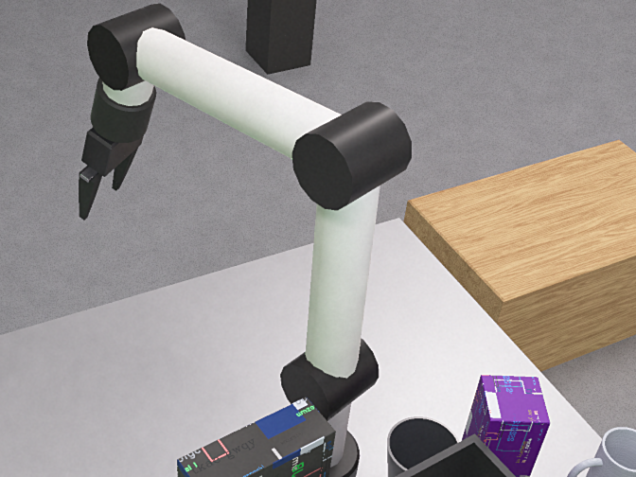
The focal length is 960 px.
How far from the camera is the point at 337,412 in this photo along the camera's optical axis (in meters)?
1.11

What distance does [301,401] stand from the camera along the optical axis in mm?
1065

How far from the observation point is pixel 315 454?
104.3 cm

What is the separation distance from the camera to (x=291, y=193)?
9.477 ft

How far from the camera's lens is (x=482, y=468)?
1.09 metres

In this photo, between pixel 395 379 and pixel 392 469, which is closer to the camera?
pixel 392 469

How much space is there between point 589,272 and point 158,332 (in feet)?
3.91

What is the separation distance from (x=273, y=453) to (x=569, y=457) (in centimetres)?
48.2

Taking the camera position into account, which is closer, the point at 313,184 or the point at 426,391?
the point at 313,184

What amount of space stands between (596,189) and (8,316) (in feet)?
5.02

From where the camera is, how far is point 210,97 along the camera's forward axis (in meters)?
1.01

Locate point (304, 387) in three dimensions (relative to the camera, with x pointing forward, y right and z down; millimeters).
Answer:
(1101, -16, 171)

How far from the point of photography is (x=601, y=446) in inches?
46.75

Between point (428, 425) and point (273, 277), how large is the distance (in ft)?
1.33

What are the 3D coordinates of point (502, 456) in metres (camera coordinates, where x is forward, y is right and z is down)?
(1.123, 0.214, 0.253)

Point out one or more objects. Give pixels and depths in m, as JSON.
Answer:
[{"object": "box", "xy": [509, 419], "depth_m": 1.082}]

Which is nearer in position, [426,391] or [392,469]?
[392,469]

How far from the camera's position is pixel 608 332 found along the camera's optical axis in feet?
8.09
